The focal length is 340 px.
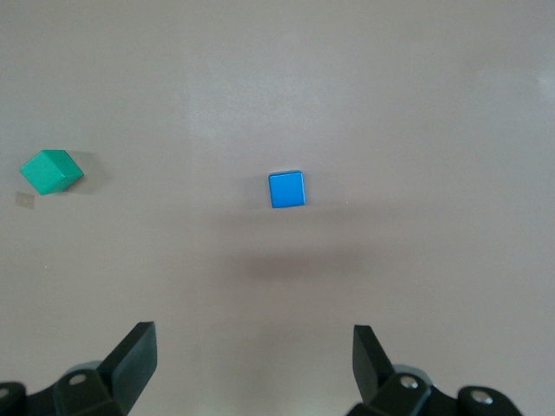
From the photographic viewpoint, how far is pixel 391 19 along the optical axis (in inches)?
19.55

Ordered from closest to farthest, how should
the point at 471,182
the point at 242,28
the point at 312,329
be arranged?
the point at 242,28, the point at 471,182, the point at 312,329

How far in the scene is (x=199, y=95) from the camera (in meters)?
0.516

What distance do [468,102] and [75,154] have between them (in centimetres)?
62.7

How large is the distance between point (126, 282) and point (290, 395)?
14.03 inches

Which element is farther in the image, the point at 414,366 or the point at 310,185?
the point at 414,366

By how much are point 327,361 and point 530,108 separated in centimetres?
53.4

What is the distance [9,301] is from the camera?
1.893 feet

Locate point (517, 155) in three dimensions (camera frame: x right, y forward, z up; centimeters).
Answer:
(38.1, 53.3, 8.6)

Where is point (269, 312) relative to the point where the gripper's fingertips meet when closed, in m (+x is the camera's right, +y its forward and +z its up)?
(-0.007, 0.417, -0.119)

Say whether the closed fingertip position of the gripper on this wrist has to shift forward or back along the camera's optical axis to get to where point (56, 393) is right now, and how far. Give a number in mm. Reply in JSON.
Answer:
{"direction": "back", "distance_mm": 66}

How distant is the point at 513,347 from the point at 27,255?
86.2 cm

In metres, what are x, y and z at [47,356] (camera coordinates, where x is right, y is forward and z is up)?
(-0.417, 0.596, -0.264)

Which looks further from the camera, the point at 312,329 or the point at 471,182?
the point at 312,329

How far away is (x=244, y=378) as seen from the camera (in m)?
0.603

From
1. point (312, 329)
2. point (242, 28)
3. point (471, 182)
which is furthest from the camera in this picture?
point (312, 329)

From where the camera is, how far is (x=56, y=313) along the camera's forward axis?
22.87 inches

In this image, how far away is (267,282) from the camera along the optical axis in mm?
571

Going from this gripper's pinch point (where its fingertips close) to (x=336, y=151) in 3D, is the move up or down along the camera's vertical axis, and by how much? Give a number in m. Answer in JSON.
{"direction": "up", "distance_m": 0.152}

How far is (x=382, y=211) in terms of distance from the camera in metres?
0.549

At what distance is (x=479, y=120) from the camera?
1.716 feet

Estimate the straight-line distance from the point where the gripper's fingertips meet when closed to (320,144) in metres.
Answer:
0.407

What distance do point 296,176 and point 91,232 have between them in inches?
13.95

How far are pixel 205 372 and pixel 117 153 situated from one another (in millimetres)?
408

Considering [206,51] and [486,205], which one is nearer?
[206,51]

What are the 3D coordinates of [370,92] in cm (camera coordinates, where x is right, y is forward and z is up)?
(14.0, 51.5, 18.1)

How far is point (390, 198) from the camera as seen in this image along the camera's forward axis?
0.545 meters
